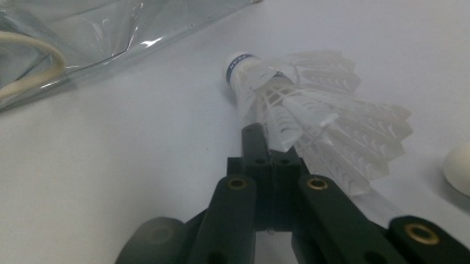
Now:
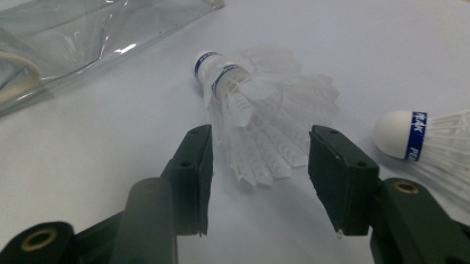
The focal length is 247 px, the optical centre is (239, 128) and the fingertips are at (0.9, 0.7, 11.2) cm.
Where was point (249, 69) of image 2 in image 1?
[293, 80]
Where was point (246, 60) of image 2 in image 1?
[290, 68]
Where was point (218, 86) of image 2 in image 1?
[254, 94]
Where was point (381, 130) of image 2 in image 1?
[458, 163]
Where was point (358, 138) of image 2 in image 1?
[418, 168]
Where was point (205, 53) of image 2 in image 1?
[241, 55]
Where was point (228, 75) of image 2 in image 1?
[269, 83]
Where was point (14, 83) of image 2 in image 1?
[37, 70]
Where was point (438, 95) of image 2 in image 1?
out of view
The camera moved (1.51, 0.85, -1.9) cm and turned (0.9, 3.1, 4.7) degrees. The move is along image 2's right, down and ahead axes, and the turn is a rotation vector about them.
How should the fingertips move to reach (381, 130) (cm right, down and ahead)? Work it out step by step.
Match in image 1: (458, 163)
Lens distortion: small
Without the rotation = (458, 163) rotated by (-0.9, -3.1, -4.7) degrees = (438, 149)
Shift in x = 438 - 381 = 57 px
Pixels from centre = 438 - 239 = 199 px
Depth = (focal length · move right - pixels from centre · move ahead) / shift = (247 · 1.51 - 199 · (-1.9)) / 57 = (372.97 - (-378.1)) / 57 = 751.07 / 57 = 13.2 cm
Right of the camera = (x - centre x) · depth / focal length = (381 - 239) · 13.2 / 247 = 7.6 cm
Down from the camera = (y - centre y) · depth / focal length = (130 - 128) · 13.2 / 247 = 0.1 cm
Offset = (right, down, depth) - fingertips = (7.6, 0.1, 13.2) - (0.9, 0.7, 11.2) = (6.7, -0.6, 2.0) cm
Would the fingertips close on that exact spot? no
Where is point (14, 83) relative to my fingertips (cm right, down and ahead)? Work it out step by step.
Match in image 1: (37, 70)
Lens distortion: small
Without the rotation = (37, 70) rotated by (-0.9, -3.1, -4.7) degrees = (10, 89)
Shift in y = 89 - 83 = 6 px, too small to triangulate
Depth by eye ≈ 19.6 cm
Right of the camera ≈ -18.1 cm
Down from the camera ≈ -3.7 cm
Offset = (right, down, depth) - fingertips = (-18.1, -3.7, 19.6) - (0.9, 0.7, 11.2) = (-19.0, -4.4, 8.4) cm
Would the fingertips close on that exact spot? no
